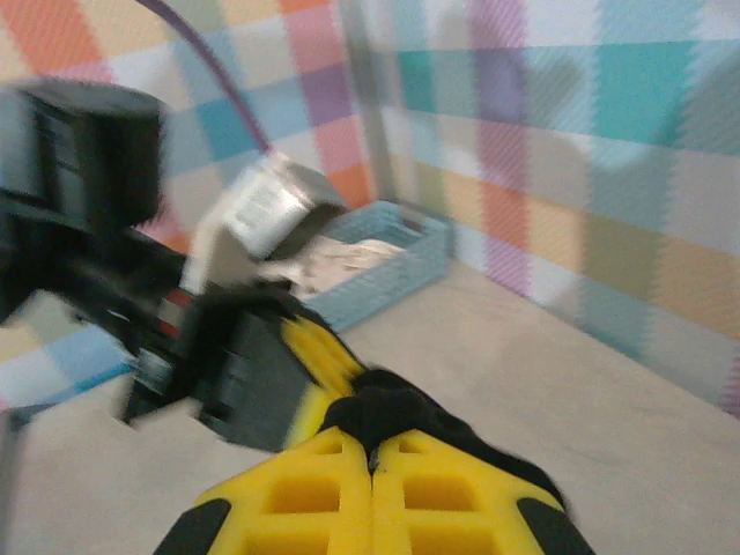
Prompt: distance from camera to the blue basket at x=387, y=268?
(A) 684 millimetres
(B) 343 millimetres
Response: (A)

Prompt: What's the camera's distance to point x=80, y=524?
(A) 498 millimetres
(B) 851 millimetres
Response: (A)

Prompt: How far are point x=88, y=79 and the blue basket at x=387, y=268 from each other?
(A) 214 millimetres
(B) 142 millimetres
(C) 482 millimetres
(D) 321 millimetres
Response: (C)

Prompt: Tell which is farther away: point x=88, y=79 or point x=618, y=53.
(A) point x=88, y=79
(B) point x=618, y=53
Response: (A)

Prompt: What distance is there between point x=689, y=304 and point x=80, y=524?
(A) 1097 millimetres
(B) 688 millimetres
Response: (B)

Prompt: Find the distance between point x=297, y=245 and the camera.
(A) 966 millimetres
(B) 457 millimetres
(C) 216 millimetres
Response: (C)

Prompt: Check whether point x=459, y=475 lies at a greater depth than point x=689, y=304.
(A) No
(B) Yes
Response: (A)

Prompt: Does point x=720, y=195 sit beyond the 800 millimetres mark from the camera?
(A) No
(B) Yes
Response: (A)

